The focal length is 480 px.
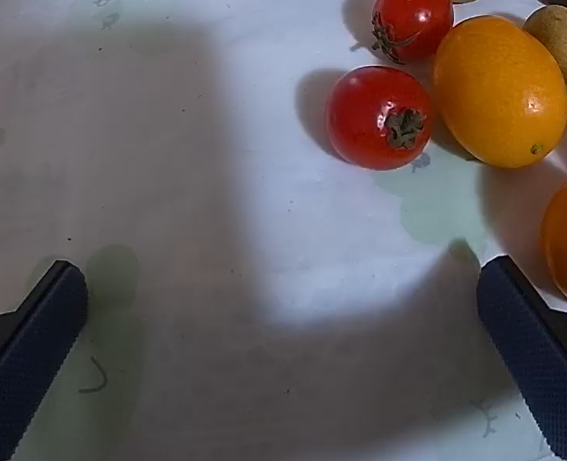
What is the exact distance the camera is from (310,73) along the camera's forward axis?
0.145 m

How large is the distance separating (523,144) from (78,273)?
0.115 m

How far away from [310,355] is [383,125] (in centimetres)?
5.8

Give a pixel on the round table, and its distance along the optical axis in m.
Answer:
[50,96], 0.143 m

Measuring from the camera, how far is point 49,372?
3.64 inches

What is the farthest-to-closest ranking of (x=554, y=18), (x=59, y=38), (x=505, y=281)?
(x=59, y=38) > (x=554, y=18) > (x=505, y=281)

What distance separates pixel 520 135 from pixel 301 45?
3.06 inches

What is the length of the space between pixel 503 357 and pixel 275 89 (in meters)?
0.099

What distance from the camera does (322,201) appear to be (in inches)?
5.01

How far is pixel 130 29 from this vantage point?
155mm

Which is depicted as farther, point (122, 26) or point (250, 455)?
point (122, 26)

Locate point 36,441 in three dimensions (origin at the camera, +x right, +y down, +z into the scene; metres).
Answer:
(-0.060, 0.056, 0.101)

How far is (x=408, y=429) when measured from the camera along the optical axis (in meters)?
0.104

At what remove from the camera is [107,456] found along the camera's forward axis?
0.331 ft

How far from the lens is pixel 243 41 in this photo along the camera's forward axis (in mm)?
151

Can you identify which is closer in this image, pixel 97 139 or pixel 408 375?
pixel 408 375

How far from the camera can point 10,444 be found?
73 millimetres

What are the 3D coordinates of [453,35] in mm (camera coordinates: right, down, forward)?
(46, -51, 116)
